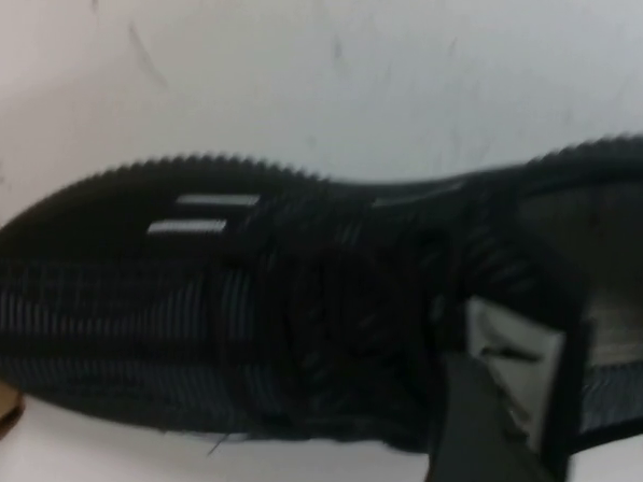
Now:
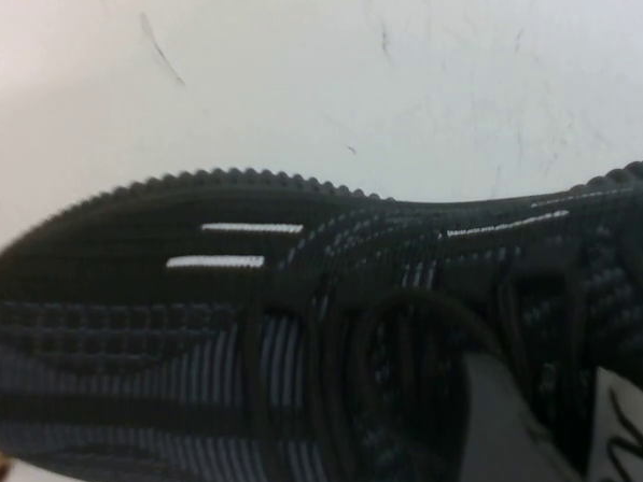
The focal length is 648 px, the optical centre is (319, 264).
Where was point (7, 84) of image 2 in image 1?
[20, 84]
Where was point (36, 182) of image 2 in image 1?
[44, 168]
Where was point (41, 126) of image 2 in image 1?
[49, 120]
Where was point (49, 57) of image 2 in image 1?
[56, 61]
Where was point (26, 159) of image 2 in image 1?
[36, 148]
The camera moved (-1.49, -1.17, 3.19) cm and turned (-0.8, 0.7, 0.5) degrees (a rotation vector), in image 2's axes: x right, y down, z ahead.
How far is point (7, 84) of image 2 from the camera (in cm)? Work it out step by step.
In image 1: (20, 84)
Lens distortion: small
With the camera's turn undone = (20, 84) rotated by (0.8, -0.7, -0.5) degrees = (8, 76)
Shift in y = 76 - 84 = -8 px, too small to triangulate
Depth by eye: about 19.4 cm
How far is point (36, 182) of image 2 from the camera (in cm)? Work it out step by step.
In image 1: (44, 168)
Lens distortion: small
With the camera's turn undone = (44, 168) rotated by (0.8, -0.7, -0.5) degrees = (33, 161)
Shift in y = 161 - 182 = -21 px
Pixels from centre = 161 - 264 = -103 px
Depth = (focal length * move down - pixels from centre * move ahead) / shift = (648 * (-1.17) - (-103) * 3.19) / (-21) = (-758.16 - (-328.57)) / (-21) = -429.59 / (-21) = 20.5 cm
